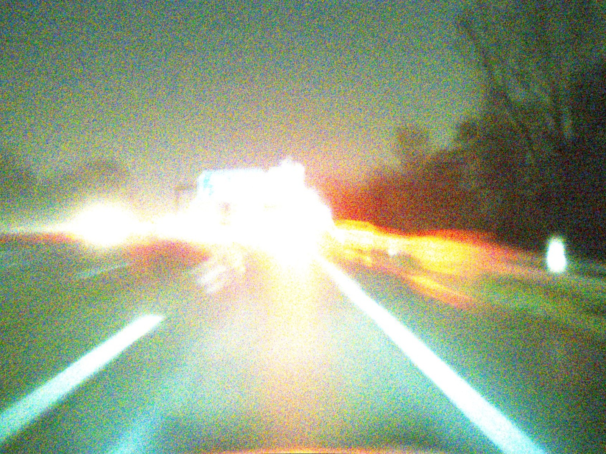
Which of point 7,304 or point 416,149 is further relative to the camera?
point 416,149

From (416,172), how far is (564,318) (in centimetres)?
2736

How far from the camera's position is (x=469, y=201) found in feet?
120

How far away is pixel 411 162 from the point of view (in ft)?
125

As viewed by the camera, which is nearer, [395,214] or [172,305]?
[172,305]

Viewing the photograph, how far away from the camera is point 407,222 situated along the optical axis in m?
37.5

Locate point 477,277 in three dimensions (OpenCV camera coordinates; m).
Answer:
(4.63, 1.26, 16.22)

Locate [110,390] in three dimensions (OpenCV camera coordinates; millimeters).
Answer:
(-1807, 1460, 5742)

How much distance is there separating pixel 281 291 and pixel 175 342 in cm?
615

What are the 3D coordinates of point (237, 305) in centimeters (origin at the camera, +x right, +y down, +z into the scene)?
(-120, 138, 1126)

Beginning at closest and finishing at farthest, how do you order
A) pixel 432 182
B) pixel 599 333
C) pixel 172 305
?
pixel 599 333 → pixel 172 305 → pixel 432 182

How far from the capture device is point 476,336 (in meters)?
8.59

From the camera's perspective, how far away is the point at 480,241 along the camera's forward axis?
1864 cm

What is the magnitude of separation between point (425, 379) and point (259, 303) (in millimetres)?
6121

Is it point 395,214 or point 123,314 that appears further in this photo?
point 395,214

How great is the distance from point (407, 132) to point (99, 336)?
106 feet

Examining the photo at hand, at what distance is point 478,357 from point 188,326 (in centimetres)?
430

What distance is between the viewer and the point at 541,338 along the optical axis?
8396 mm

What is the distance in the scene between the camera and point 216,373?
6.33 meters

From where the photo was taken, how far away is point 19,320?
9.59 metres

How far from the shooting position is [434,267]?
66.4 ft

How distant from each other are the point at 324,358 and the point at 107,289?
322 inches

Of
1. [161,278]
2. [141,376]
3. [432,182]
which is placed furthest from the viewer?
[432,182]
